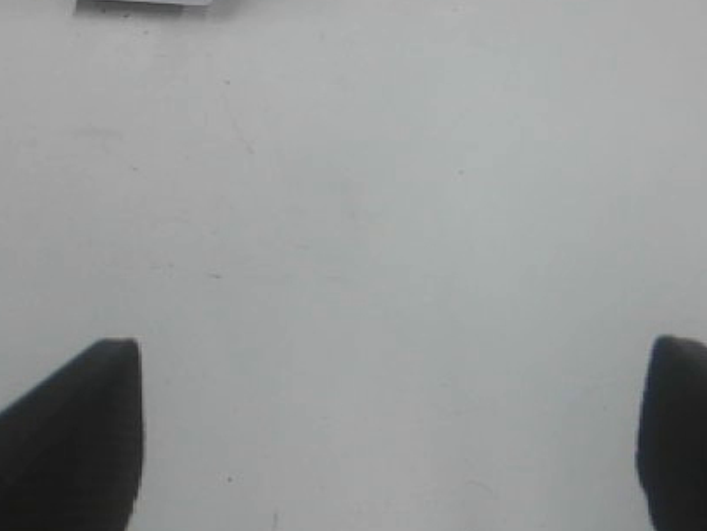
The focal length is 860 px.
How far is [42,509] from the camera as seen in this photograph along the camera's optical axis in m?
0.092

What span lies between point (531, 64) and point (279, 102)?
5.92 inches

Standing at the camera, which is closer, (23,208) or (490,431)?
(490,431)

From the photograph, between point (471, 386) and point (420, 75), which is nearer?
point (471, 386)

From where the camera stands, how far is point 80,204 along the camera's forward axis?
1.426 ft

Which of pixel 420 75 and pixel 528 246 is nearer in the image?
pixel 528 246

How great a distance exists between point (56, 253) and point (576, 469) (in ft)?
0.833

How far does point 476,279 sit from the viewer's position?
40.9 centimetres

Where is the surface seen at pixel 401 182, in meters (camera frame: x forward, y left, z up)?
(0.443, -0.025, 0.043)

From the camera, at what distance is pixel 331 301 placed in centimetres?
40.2

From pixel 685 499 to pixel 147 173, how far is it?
1.233ft

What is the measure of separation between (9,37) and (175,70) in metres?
0.100

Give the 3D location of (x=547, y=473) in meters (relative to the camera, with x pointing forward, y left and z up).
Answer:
(0.356, -0.078, -0.083)

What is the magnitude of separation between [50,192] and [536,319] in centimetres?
24.6

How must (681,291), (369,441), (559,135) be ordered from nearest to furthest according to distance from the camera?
(369,441) < (681,291) < (559,135)

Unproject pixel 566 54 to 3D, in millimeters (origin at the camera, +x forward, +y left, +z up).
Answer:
(502, -127, 126)

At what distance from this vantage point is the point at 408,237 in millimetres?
422

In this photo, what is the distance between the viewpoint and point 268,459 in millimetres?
360

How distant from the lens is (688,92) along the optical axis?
485 millimetres

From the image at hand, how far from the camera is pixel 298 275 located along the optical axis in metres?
0.411

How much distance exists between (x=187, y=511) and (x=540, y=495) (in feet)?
0.451

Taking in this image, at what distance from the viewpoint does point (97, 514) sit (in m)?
0.106

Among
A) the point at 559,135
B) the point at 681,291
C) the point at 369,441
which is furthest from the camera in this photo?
the point at 559,135
